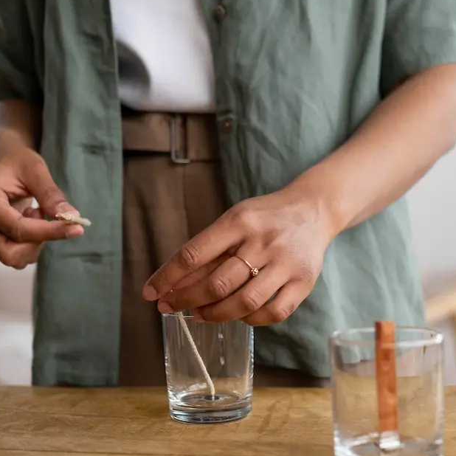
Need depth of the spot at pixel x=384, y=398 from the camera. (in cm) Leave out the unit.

92.5

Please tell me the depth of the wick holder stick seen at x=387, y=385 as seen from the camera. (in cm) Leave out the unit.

92.3

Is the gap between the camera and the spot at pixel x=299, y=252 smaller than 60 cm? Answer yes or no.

no

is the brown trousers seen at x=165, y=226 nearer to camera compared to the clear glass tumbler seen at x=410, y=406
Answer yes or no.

no

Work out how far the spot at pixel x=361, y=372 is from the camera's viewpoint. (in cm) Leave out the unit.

92.5

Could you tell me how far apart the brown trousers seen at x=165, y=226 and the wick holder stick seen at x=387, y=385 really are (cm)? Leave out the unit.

45.2

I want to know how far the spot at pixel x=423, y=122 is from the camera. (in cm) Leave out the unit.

123.9

